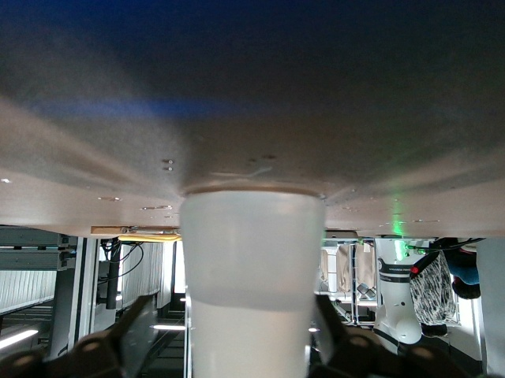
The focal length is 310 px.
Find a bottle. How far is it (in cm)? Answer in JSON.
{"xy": [252, 261], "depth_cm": 11.5}
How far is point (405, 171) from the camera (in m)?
0.095
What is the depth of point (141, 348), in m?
0.138
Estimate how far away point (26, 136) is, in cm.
6.4
